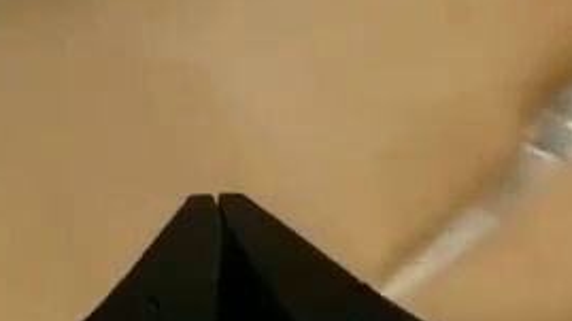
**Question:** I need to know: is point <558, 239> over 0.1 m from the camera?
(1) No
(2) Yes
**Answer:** (2)

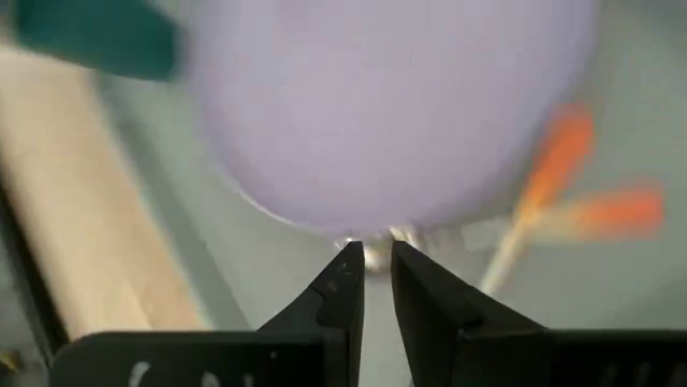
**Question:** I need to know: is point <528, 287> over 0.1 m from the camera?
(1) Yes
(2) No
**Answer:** (1)

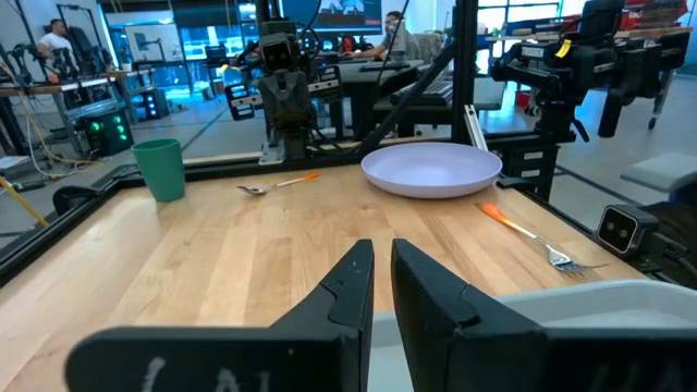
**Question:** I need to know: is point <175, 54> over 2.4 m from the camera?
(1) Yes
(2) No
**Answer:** (1)

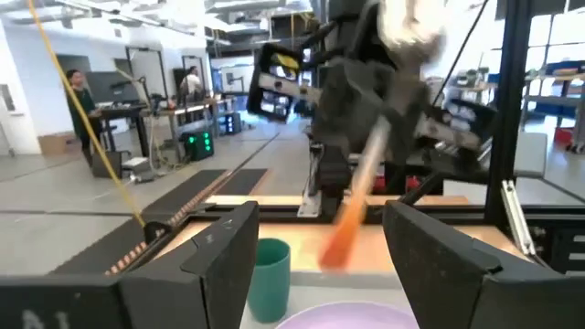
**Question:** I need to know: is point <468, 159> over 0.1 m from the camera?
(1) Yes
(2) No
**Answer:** (1)

